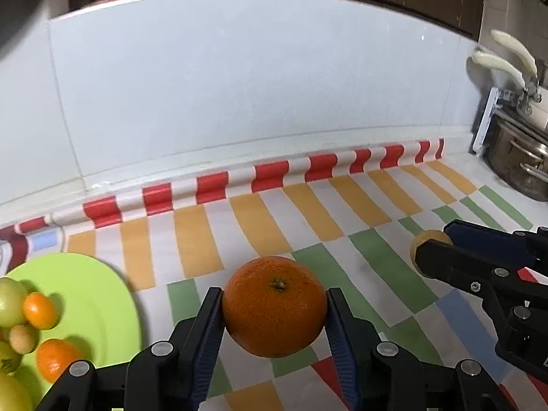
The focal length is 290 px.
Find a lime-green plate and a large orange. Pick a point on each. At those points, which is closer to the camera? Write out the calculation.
Lime-green plate: pixel (96, 306), depth ≈ 21.5 cm
Large orange: pixel (273, 299), depth ≈ 9.9 cm
Compare the depths: 9.9 < 21.5
Closer to the camera: large orange
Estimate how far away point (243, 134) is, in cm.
33.8
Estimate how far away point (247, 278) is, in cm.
10.6
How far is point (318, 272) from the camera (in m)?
0.273
